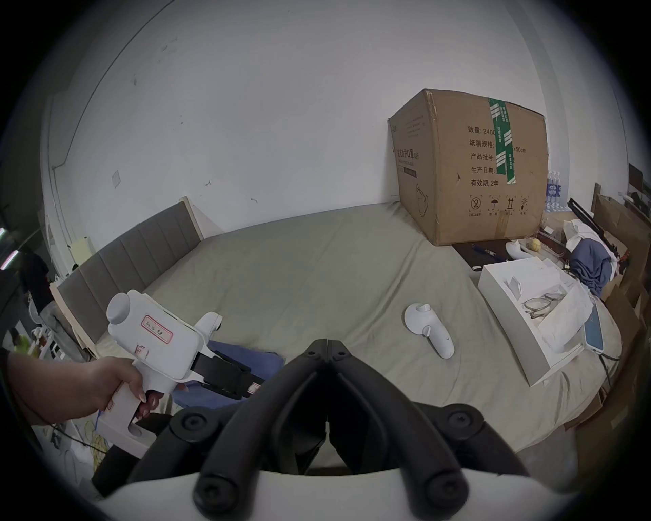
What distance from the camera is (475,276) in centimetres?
40.7

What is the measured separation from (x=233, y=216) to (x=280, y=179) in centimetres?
46.0

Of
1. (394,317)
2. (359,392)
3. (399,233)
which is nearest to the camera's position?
(359,392)

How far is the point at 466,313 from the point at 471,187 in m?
0.39

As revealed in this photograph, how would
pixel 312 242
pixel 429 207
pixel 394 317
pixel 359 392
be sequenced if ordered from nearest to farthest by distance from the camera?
pixel 359 392 → pixel 394 317 → pixel 429 207 → pixel 312 242

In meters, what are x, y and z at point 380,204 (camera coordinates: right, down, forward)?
(0.327, -0.331, 1.071)

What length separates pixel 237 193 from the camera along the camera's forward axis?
1183 mm

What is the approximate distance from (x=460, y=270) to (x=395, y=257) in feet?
0.65

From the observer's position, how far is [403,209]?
3.061 ft

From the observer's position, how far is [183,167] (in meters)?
1.09

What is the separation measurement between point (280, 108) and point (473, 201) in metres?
1.08

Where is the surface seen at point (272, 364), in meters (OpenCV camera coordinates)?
(-0.102, 0.199, 0.328)

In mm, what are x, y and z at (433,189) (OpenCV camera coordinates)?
(336, -221, 511)

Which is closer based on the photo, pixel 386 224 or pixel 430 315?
pixel 430 315

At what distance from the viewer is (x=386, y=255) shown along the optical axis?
585mm

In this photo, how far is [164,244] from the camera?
1.00 meters

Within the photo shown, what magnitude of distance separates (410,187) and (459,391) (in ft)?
2.67

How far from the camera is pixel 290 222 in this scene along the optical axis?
1098 millimetres

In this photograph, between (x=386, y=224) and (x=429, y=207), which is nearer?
(x=429, y=207)

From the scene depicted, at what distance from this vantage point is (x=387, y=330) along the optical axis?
0.36 meters

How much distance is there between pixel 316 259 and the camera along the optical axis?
65.3cm

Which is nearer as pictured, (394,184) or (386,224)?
(386,224)

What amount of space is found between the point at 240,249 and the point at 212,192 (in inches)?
25.77
